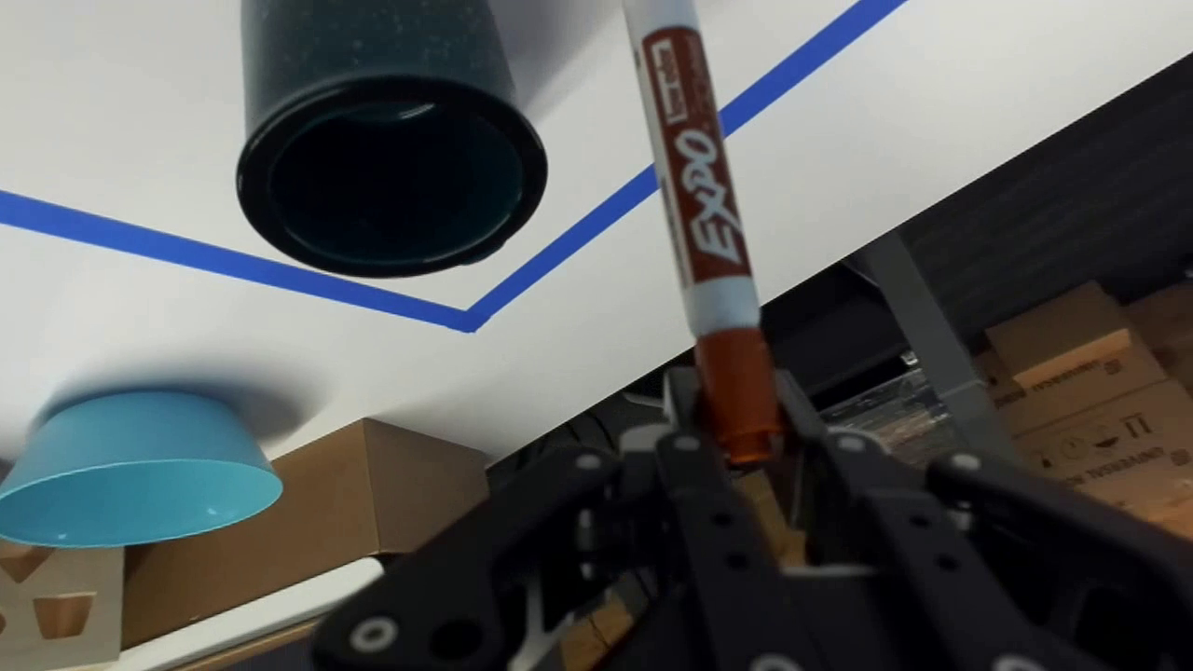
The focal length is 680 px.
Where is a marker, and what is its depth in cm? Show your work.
Location: (734, 366)
Edge pixels: (671, 234), (740, 221)
Span in pixels = sqrt((740 - 671)^2 + (234 - 221)^2) = 70 px
Actual span ≈ 1.6 cm
Depth = focal length * actual span / span in pixels = 680 * 1.6 / 70 = 15.5 cm
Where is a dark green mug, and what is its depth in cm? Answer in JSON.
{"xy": [391, 171], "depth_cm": 29.2}
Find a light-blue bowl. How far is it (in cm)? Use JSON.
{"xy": [105, 483], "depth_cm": 52.8}
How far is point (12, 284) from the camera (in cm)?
35.7
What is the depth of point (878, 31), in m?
0.359
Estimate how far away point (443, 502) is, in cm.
65.8
